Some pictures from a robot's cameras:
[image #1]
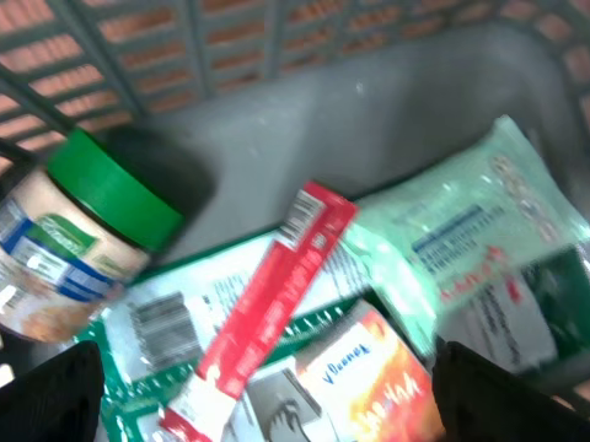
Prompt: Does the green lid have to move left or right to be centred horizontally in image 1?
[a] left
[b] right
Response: b

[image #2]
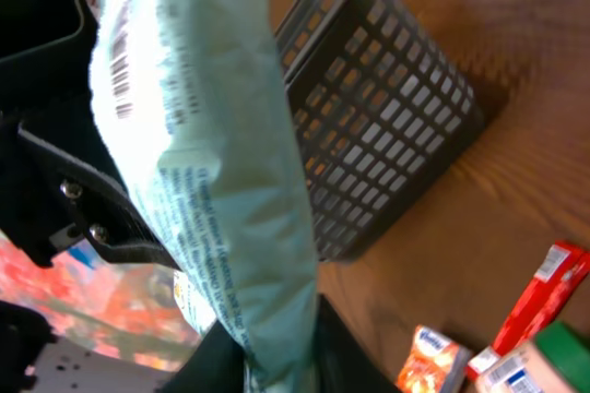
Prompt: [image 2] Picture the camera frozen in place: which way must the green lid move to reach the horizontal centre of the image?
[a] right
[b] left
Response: b

